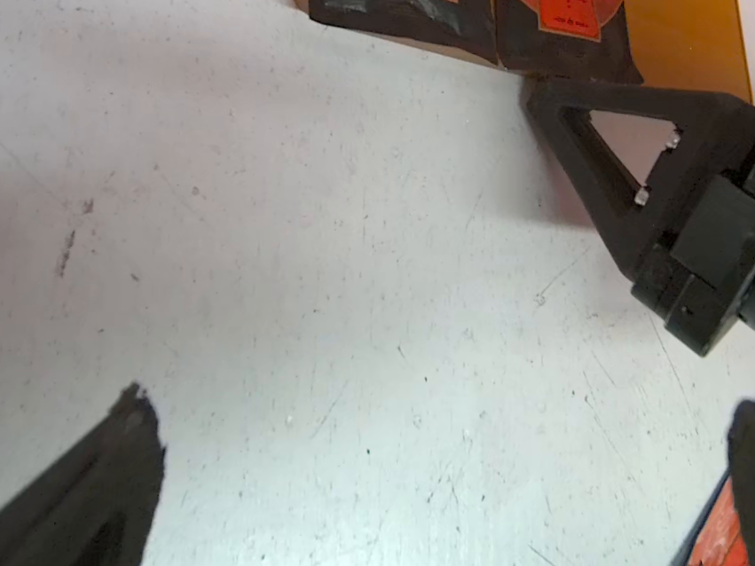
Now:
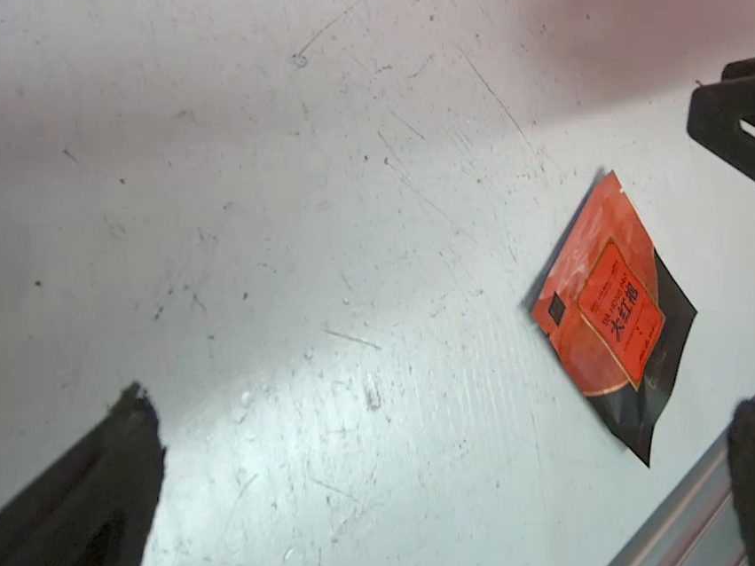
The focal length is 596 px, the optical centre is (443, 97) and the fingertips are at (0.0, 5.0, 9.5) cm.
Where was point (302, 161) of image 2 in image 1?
[532, 386]
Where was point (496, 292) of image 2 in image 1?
[653, 546]
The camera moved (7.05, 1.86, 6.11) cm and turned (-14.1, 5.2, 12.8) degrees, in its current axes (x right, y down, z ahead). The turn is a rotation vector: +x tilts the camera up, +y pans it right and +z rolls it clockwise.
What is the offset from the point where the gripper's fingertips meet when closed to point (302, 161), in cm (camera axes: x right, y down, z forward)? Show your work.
Match in image 1: (532, 386)
Lens distortion: small
With the camera's turn undone = (532, 386) rotated by (14.1, -5.2, -12.8) degrees = (513, 202)
Parallax in x = 513 - 302 = 211 px
Pixels from centre = 513 - 443 = 70 px
Depth = (focal length * move right - pixels from centre * move ahead) / parallax = (596 * 7.05 - 70 * 6.11) / 211 = (4201.8 - 427.7) / 211 = 3774.1 / 211 = 17.9 cm
Right of the camera = (x - centre x) * depth / focal length = (302 - 443) * 17.9 / 596 = -4.2 cm
Down from the camera = (y - centre y) * depth / focal length = (161 - 97) * 17.9 / 596 = 1.9 cm
From the fingertips = (right, down, depth) - fingertips = (-4.2, 1.9, 17.9) - (0.0, 5.0, 9.5) = (-4.2, -3.1, 8.4) cm
Between the fingers? no
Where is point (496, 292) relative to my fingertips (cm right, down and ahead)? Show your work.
Match in image 1: (653, 546)
Lens distortion: small
With the camera's turn undone = (653, 546) rotated by (14.1, -5.2, -12.8) degrees = (637, 299)
Parallax in x = 637 - 496 = 141 px
Pixels from centre = 637 - 443 = 194 px
Depth = (focal length * move right - pixels from centre * move ahead) / parallax = (596 * 7.05 - 194 * 6.11) / 141 = (4201.8 - 1185.34) / 141 = 3016.46 / 141 = 21.4 cm
Right of the camera ≈ 1.9 cm
Down from the camera ≈ 6.5 cm
From the fingertips = (right, down, depth) - fingertips = (1.9, 6.5, 21.4) - (0.0, 5.0, 9.5) = (1.9, 1.5, 11.9) cm
Between the fingers? no
